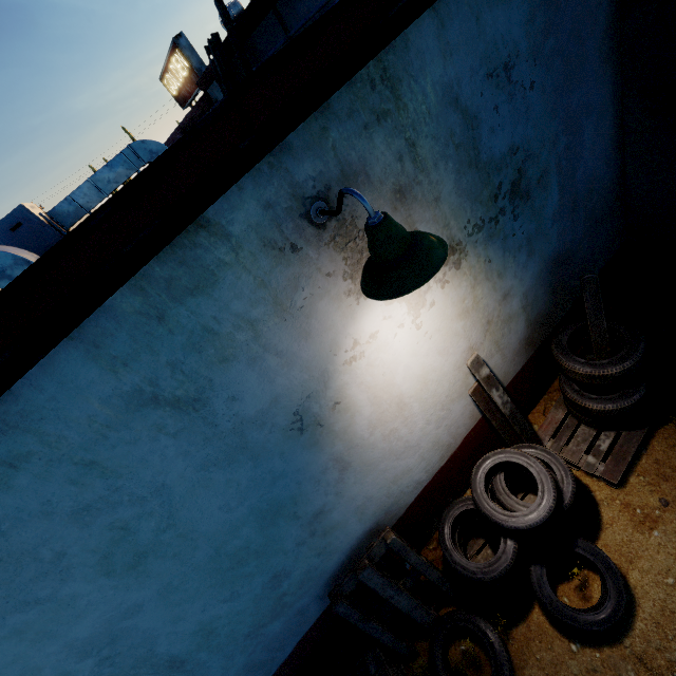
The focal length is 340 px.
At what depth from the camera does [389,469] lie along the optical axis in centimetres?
301

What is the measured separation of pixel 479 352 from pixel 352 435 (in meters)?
1.45

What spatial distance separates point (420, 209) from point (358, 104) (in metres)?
0.74

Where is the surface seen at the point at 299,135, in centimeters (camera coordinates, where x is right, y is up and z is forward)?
(-19, 102, 171)

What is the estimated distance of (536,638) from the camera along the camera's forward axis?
295 centimetres

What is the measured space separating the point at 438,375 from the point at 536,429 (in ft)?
6.35

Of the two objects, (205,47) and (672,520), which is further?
(205,47)

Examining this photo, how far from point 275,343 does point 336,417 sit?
2.63ft

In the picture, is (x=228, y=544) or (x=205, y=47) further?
(x=205, y=47)

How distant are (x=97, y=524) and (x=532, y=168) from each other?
380 centimetres

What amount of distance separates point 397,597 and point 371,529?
624 mm

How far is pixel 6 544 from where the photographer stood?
162 centimetres

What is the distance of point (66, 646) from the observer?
195cm

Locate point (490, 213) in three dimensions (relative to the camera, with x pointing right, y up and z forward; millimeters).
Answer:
(1184, 962, 2621)

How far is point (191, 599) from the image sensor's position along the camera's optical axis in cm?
232

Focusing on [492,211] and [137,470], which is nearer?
[137,470]

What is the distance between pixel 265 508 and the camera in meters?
2.40

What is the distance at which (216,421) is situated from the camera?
198cm

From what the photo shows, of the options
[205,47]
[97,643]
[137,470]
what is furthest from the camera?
[205,47]

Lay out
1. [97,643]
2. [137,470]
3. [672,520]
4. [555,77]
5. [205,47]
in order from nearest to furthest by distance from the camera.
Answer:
[137,470] → [97,643] → [555,77] → [672,520] → [205,47]

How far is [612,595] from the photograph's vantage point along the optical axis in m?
2.71

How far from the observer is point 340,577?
3.17 metres

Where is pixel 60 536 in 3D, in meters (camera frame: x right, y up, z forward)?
(-1.42, -1.02, 1.73)
